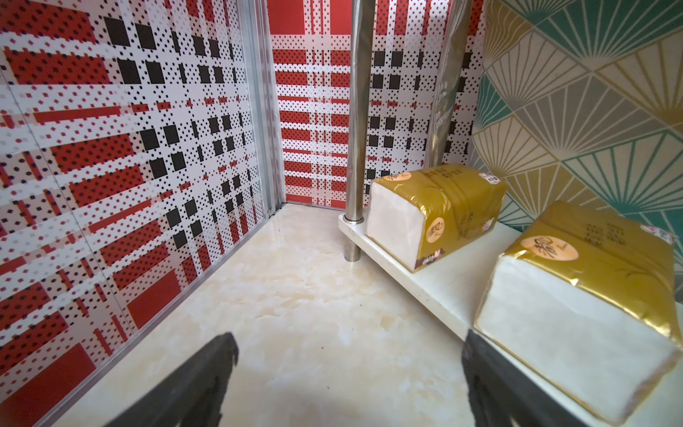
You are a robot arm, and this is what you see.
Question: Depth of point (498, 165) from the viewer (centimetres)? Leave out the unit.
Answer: 32.7

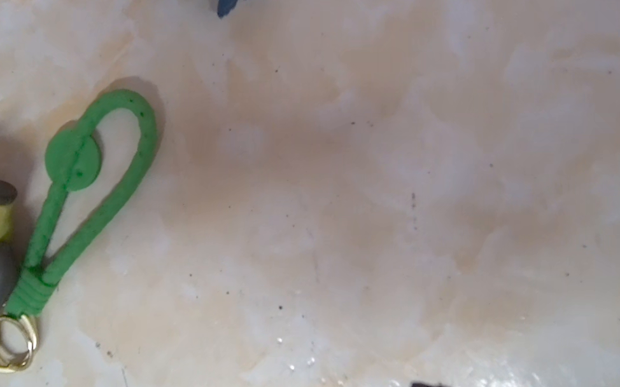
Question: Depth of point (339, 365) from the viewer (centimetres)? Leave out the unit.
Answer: 15.3

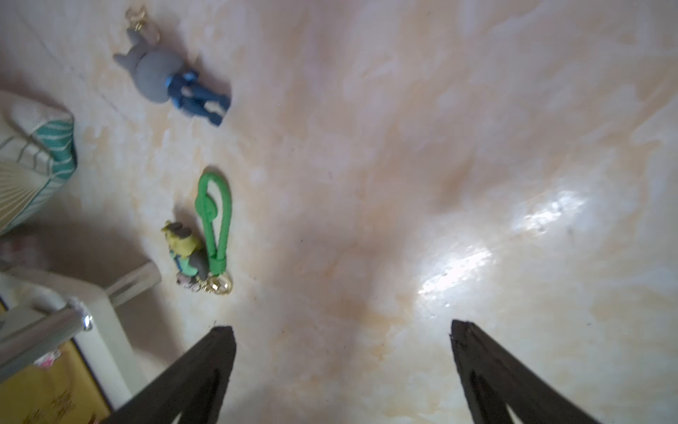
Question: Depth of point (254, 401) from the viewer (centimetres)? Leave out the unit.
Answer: 28.6

